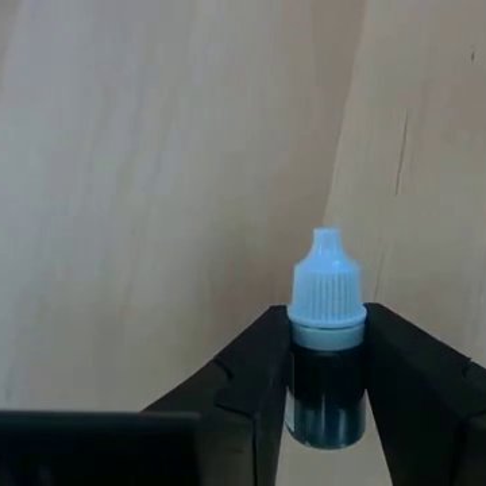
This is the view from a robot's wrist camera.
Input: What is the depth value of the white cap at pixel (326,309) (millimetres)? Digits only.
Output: 92
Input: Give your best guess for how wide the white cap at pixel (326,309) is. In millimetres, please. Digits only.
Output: 14
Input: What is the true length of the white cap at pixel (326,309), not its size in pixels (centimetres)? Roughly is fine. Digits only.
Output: 2
